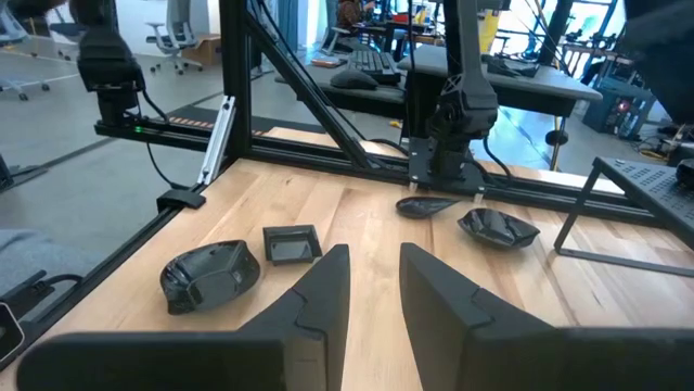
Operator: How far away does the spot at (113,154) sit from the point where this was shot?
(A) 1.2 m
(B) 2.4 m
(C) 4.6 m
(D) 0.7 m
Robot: B
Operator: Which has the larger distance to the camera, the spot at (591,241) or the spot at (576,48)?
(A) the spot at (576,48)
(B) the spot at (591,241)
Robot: A
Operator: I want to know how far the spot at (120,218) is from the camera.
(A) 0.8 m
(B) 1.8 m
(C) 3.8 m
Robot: B
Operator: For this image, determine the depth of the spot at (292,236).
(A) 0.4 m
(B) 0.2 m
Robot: A
